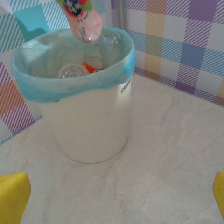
What's the distance to the bin at (x=90, y=126) from the camera position? Roughly is fine.

404 mm.

Depth estimate for the desk at (x=183, y=140), please. Roughly is fine.

556 mm.

Distance of the spot at pixel (x=52, y=115) from the lens? Roughly is fine.

387 mm.

Range to the spot at pixel (x=83, y=165)? Roughly is fine.

528 mm.

Please report the distance between the lens and the spot at pixel (x=133, y=105). Roughly is fine.

696 mm.

What's the range from the camera to the spot at pixel (x=220, y=203)? Roughly is fine.

85 mm.

Give me the range from the camera to the spot at pixel (x=121, y=109). Roughly is fine.

432 mm.

In this picture, how far from the camera is the spot at pixel (x=167, y=121)? Roughly is fine.

619 mm.

